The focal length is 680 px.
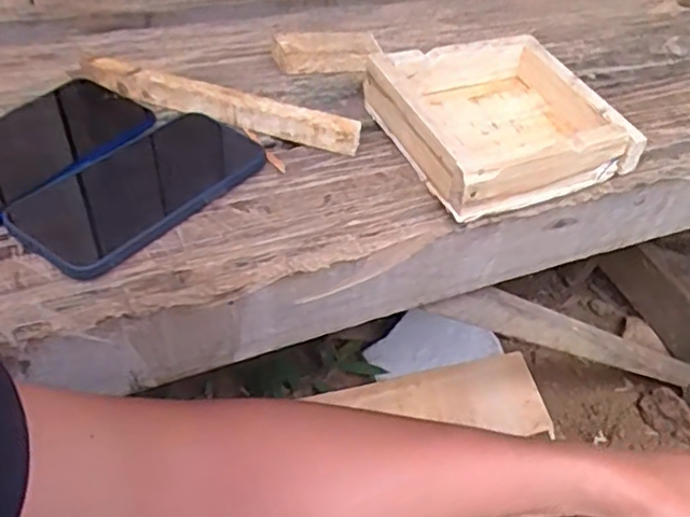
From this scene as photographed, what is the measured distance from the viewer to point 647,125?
0.534 m

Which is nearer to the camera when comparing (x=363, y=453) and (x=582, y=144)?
(x=363, y=453)

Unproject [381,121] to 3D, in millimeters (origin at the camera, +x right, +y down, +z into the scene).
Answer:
(28, -104, 511)

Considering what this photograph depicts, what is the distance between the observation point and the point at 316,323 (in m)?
0.461

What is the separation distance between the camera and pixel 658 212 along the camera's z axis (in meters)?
0.533

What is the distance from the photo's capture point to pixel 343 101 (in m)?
0.530

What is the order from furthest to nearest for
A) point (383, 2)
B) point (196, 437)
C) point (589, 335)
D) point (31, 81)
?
point (589, 335) → point (383, 2) → point (31, 81) → point (196, 437)

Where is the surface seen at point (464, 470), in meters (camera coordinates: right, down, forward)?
(0.069, 0.122, 0.393)

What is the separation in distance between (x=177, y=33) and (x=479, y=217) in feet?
1.045

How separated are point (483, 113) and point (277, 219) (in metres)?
0.185

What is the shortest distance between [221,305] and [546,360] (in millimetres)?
857

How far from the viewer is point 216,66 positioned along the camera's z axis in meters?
0.557

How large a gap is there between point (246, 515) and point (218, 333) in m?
0.115

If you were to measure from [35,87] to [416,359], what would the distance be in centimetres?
70.8

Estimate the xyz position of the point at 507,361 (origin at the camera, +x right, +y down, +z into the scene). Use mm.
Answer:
(248, 156, 1022)

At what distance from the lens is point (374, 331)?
110.6 cm

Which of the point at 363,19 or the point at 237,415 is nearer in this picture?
the point at 237,415

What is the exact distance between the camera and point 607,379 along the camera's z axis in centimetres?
108.8

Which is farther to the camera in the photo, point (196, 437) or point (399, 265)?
point (399, 265)

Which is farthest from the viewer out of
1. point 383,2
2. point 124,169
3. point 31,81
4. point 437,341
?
point 437,341

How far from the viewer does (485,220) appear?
17.64 inches

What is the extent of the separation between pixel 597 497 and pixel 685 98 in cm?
35.9

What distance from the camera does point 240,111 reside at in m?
0.479
